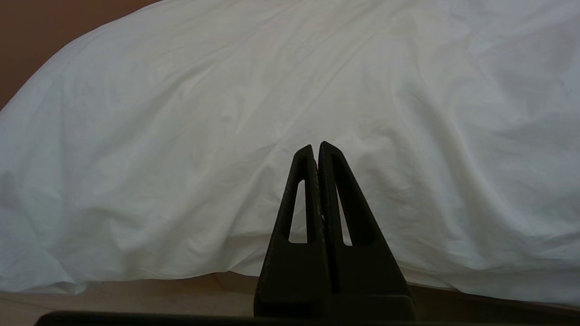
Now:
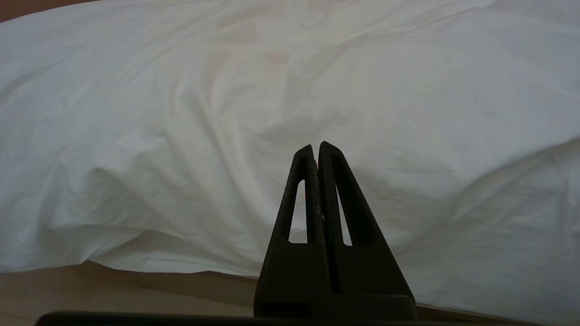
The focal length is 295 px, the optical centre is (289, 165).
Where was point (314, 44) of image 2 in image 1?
[482, 36]
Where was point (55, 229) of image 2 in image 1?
[235, 236]
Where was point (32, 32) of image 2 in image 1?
[158, 28]
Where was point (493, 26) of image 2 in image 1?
out of view
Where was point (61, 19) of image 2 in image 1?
[178, 14]
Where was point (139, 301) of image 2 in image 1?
[227, 306]
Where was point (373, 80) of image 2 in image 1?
out of view
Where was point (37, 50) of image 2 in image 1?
[179, 46]
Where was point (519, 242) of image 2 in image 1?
out of view
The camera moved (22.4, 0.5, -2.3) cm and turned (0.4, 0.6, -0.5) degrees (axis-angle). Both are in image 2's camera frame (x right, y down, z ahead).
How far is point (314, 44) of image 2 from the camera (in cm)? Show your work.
Match in image 1: (482, 36)
Lens distortion: small
With the camera's turn undone = (482, 36) rotated by (-0.4, -0.6, 0.5) degrees = (478, 41)
Shift in x = 478 − 314 = 164 px
Pixels from centre = 478 − 289 = 189 px
Depth = (focal length × move right − pixels from centre × move ahead) ÷ shift = (295 × 22.4 − 189 × (-2.3)) ÷ 164 = (6608 − (-434.7)) ÷ 164 = 7042.7 ÷ 164 = 42.9 cm
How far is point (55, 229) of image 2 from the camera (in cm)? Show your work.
Match in image 1: (235, 236)
Lens distortion: small
With the camera's turn undone = (235, 236) rotated by (-0.4, -0.6, 0.5) degrees = (231, 238)
Shift in x = 231 − 55 = 176 px
Pixels from centre = 231 − 289 = -58 px
Depth = (focal length × move right − pixels from centre × move ahead) ÷ shift = (295 × 22.4 − (-58) × (-2.3)) ÷ 176 = (6608 − 133.4) ÷ 176 = 6474.6 ÷ 176 = 36.8 cm
